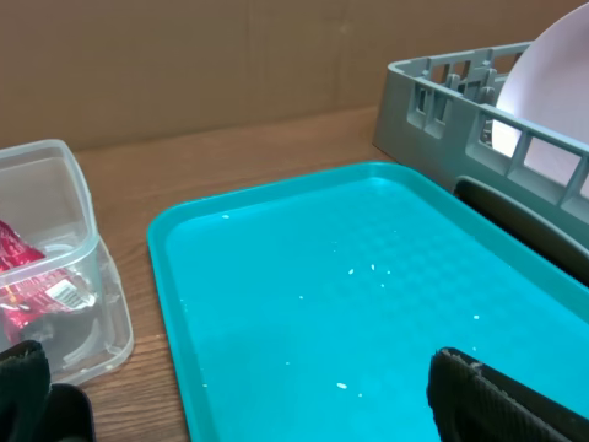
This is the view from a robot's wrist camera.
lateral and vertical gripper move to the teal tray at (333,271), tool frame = right by 8.0 cm / down by 11.8 cm
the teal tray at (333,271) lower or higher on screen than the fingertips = higher
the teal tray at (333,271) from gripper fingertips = 26.4 cm
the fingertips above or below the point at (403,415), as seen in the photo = above
